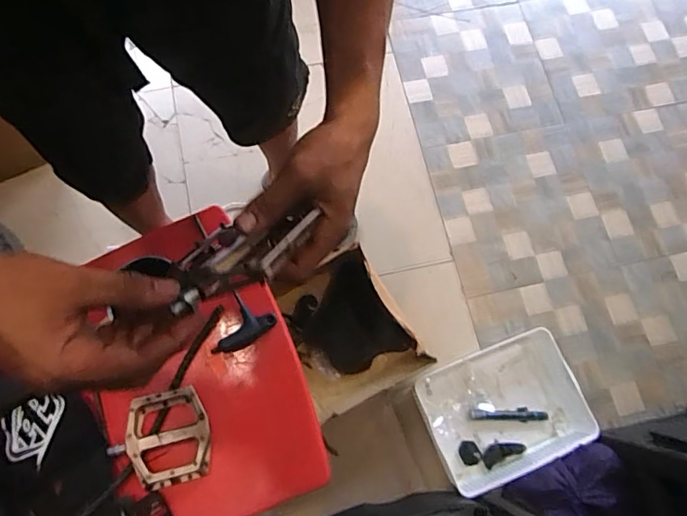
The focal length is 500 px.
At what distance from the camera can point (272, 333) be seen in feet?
2.382

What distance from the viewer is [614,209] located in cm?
130.8

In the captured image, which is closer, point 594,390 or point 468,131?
point 594,390

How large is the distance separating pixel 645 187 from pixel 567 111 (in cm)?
28.7

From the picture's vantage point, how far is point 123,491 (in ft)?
2.082

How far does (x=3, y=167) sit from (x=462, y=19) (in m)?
1.265

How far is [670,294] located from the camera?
4.163 ft

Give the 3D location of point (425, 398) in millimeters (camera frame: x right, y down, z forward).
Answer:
(183, 311, 1123)

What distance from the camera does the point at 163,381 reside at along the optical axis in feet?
2.194

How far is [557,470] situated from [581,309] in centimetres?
40.2

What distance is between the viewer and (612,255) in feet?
4.185

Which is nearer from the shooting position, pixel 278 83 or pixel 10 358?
pixel 10 358

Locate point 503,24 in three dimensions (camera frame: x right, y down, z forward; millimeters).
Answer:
(464, -678, 1447)

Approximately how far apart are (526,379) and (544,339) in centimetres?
10.3

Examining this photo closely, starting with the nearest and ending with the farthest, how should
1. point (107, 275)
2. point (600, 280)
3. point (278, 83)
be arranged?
1. point (107, 275)
2. point (278, 83)
3. point (600, 280)

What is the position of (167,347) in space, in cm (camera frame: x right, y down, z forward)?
(-10.9, 5.6, 30.9)

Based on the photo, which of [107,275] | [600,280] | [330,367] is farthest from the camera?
[600,280]

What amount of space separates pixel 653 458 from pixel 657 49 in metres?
1.139

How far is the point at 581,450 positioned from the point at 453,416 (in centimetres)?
25.7

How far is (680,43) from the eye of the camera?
1456 mm

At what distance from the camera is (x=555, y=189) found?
131.7cm

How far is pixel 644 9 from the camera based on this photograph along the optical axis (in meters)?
1.495

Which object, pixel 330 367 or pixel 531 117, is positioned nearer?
pixel 330 367
